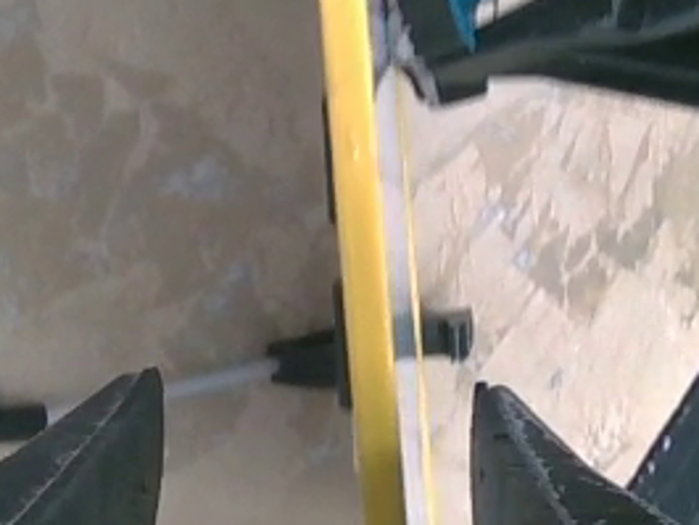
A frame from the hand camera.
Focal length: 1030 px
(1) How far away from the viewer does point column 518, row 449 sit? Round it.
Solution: about 11 cm
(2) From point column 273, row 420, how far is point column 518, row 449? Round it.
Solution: about 23 cm
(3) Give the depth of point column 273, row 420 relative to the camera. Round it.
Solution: about 34 cm
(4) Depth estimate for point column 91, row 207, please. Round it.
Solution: about 29 cm
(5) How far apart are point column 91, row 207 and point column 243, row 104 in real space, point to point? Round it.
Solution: about 6 cm
